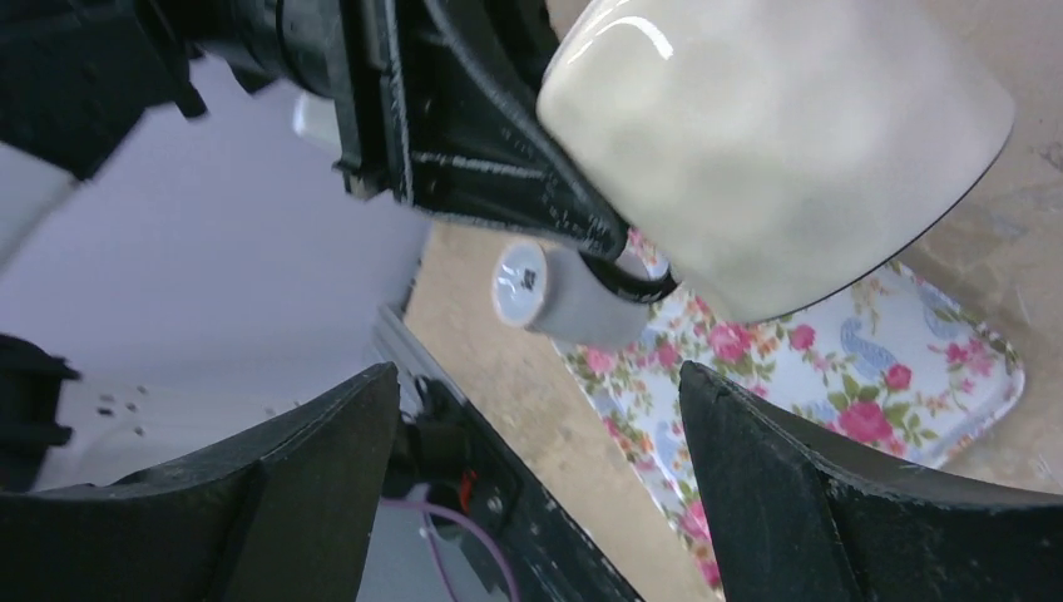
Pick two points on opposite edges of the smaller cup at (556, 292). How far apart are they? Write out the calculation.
True span ≈ 12.2 cm
Edge pixels: (493, 273), (648, 320)
Span in the image = √((648 - 493)² + (320 - 273)²) = 162 px
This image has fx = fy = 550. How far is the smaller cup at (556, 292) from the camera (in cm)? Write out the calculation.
Depth = focal length × true span / span in the image = 550 × 12.2 / 162 = 41.4 cm
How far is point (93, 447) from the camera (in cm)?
33.1
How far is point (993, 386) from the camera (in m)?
0.252
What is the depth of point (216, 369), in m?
0.696
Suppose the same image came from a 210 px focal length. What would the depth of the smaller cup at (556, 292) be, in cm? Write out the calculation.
Depth = focal length × true span / span in the image = 210 × 12.2 / 162 = 15.8 cm
